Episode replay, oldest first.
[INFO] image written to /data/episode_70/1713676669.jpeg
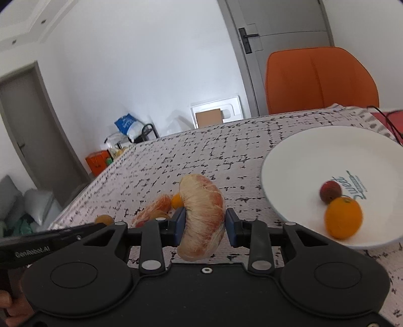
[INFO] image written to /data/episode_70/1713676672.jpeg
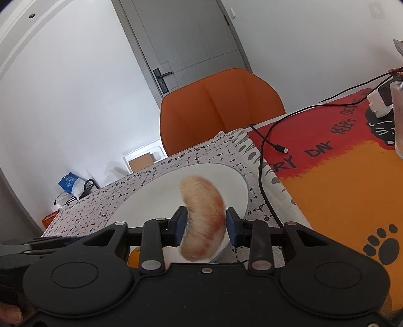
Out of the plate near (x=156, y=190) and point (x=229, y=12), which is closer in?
The plate near (x=156, y=190), by the look of it.

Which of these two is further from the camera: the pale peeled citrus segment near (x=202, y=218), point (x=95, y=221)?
Point (x=95, y=221) is the more distant one.

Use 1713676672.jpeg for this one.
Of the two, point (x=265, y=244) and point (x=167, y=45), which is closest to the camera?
Point (x=265, y=244), I think.

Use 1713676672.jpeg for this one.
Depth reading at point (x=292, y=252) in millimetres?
66 millimetres from the camera.

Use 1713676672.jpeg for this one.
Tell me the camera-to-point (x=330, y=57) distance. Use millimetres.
The camera is 546 millimetres from point (x=330, y=57).

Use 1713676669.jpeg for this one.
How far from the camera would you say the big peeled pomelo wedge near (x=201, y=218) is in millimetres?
I'd say 122 millimetres.

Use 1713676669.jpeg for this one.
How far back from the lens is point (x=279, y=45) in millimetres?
Somewhere near 1219 millimetres.

